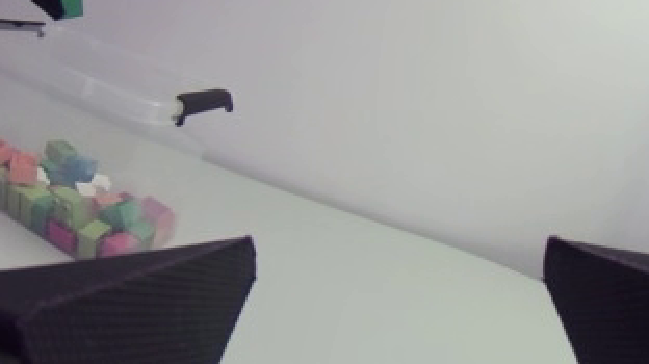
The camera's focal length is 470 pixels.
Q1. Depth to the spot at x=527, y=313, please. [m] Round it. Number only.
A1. 0.60

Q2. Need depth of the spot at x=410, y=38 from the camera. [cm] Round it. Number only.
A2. 74

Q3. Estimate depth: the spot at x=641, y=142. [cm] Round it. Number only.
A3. 72

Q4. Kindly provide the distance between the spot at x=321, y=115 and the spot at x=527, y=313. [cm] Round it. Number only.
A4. 45

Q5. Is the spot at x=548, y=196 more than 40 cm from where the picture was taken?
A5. Yes

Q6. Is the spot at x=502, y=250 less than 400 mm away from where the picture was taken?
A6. No

